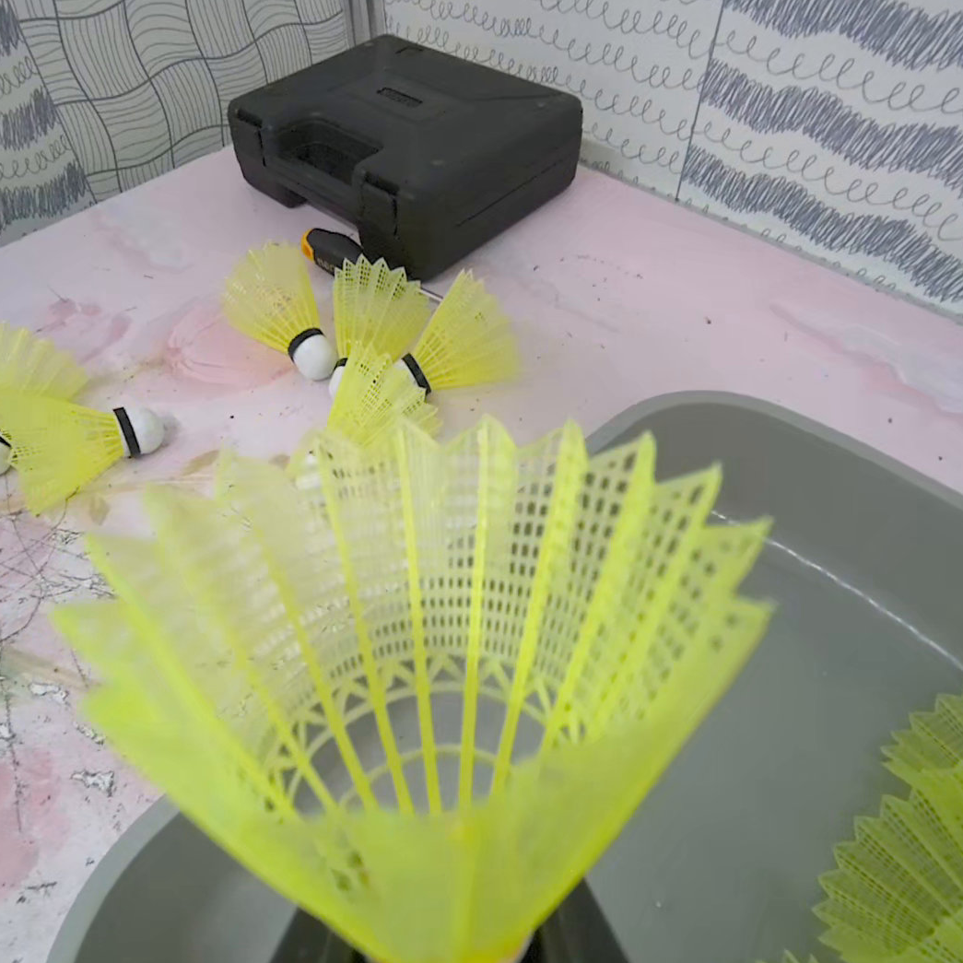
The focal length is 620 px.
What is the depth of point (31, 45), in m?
0.495
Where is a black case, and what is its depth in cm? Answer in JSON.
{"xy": [411, 139], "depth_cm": 44.1}
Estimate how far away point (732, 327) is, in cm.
40.7
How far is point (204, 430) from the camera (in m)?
0.377
